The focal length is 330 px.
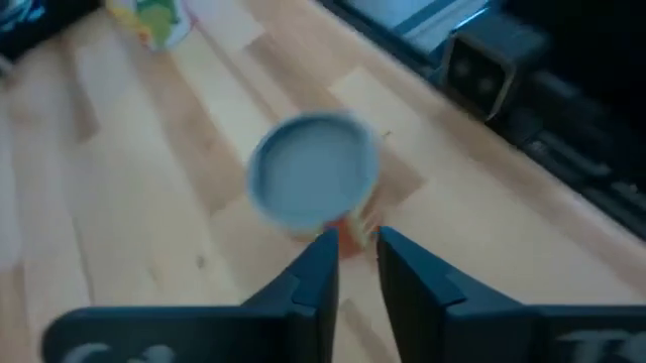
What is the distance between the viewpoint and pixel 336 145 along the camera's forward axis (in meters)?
0.161

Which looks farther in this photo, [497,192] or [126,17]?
[126,17]

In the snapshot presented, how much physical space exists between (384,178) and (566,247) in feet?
0.332

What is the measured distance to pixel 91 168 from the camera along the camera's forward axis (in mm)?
273

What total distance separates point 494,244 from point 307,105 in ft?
0.516

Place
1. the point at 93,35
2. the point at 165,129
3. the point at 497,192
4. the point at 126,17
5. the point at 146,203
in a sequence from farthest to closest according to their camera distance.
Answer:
the point at 93,35 > the point at 126,17 > the point at 165,129 > the point at 146,203 > the point at 497,192

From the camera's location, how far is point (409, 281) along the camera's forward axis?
73 millimetres

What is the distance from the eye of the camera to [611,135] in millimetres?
165

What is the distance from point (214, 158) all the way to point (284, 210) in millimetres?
122

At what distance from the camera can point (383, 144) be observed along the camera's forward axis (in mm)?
217

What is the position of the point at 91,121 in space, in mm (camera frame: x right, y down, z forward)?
(-219, -59, 302)

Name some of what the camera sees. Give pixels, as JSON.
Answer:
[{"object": "red tomato label", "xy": [349, 238]}]

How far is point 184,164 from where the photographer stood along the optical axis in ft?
0.822

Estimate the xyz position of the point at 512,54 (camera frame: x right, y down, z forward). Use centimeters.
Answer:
(9.1, -6.4, 15.8)

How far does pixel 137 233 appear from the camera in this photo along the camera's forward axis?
0.231 m

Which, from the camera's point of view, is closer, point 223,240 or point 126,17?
point 223,240

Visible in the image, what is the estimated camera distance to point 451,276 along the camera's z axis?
7.0cm

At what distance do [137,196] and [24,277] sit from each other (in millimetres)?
98
